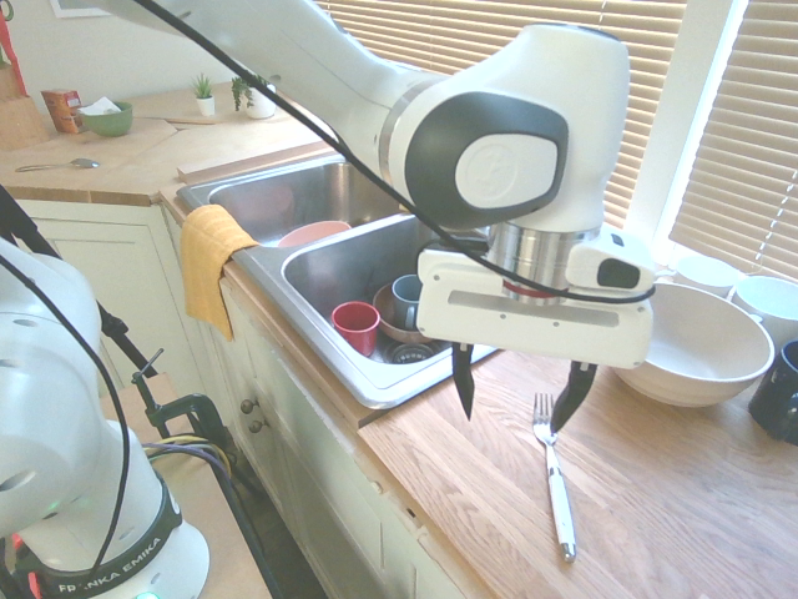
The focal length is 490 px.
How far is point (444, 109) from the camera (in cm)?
28.9
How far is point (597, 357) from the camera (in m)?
0.425
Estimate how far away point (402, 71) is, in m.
0.373
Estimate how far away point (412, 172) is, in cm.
30.2
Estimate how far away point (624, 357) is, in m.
0.417
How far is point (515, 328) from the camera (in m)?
0.433
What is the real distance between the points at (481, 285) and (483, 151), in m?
0.152
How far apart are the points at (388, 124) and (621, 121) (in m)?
0.160
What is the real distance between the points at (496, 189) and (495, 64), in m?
0.080
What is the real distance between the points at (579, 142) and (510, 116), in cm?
6.7
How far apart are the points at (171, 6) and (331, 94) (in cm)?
14.3
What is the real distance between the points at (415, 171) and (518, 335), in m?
0.197
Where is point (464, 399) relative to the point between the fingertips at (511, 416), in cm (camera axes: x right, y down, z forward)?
-4.9, -1.8, -0.7
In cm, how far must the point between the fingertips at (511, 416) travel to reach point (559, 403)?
5.5
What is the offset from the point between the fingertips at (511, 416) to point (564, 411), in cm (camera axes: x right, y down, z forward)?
4.2, -1.3, -3.3
